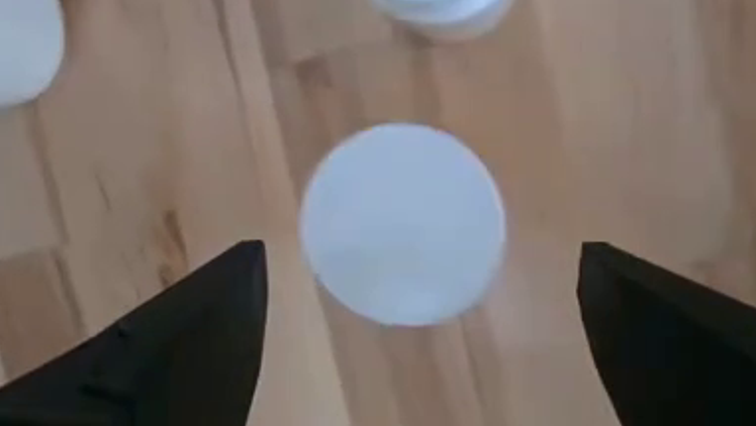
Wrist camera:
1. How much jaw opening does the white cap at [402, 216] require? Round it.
~5 cm
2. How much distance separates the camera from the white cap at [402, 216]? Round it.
~14 cm
